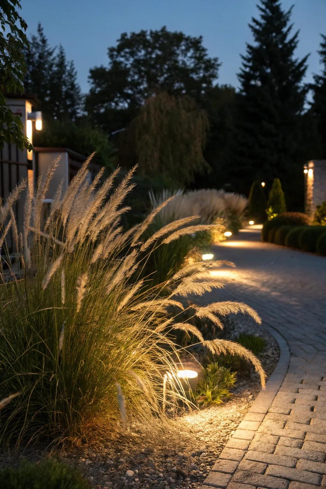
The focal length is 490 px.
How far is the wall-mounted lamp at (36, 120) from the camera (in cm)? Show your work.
Endpoints: (37, 111), (37, 130)
Physical size ≈ 34.9 cm
Apparent size = 130 − 111 = 19 px
Distance from the camera = focal length × physical size / apparent size = 490 × 34.9 / 19 = 900.1 cm
